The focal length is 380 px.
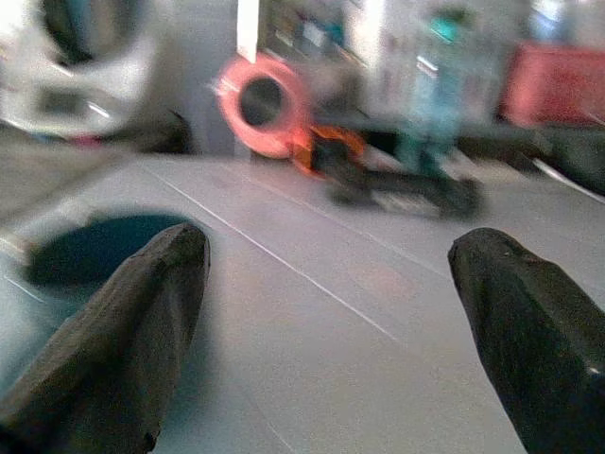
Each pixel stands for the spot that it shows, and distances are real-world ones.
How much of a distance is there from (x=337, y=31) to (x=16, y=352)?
760mm

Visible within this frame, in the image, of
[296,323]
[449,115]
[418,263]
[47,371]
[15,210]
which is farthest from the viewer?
[449,115]

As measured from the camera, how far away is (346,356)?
0.838 ft

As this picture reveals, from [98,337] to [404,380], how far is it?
220 millimetres

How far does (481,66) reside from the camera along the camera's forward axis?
24.38 inches

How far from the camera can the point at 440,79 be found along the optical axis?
1.895ft

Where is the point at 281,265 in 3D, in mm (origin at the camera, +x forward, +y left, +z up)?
(359, 19, -39)

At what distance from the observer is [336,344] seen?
26.4 centimetres

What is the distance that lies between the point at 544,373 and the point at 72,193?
1.877ft

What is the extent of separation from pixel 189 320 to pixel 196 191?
0.471 meters

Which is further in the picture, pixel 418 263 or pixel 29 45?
pixel 29 45

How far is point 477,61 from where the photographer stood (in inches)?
24.25

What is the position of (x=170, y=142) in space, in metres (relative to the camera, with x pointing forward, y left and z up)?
(0.915, 0.312, 0.193)

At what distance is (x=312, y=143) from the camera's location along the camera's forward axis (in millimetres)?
593

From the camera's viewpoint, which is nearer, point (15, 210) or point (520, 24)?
point (15, 210)

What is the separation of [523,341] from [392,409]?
17.2 cm

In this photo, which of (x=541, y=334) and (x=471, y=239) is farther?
(x=471, y=239)

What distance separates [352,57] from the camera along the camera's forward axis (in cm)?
69.6

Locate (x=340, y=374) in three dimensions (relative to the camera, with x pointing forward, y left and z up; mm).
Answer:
(240, -25, -95)

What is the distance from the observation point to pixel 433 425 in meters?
0.211

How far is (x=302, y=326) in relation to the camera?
280mm

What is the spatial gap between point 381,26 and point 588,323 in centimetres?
63.1

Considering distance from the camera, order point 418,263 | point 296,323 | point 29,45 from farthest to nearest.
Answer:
point 29,45
point 418,263
point 296,323
